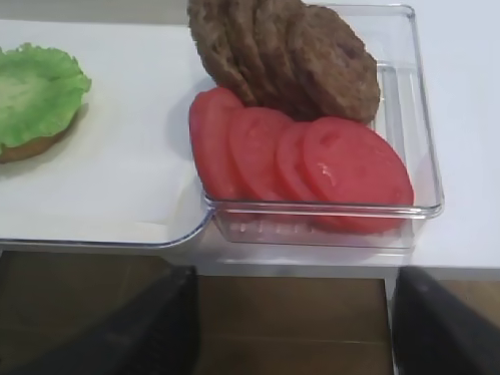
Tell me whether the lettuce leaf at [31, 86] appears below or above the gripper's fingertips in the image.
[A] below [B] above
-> [B] above
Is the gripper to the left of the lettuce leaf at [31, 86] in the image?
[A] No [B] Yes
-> [A] No
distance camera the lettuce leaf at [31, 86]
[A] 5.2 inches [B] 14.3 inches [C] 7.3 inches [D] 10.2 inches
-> [B] 14.3 inches
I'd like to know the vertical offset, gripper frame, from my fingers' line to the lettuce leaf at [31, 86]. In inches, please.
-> up 0.5 inches
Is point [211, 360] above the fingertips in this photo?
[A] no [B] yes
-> [A] no
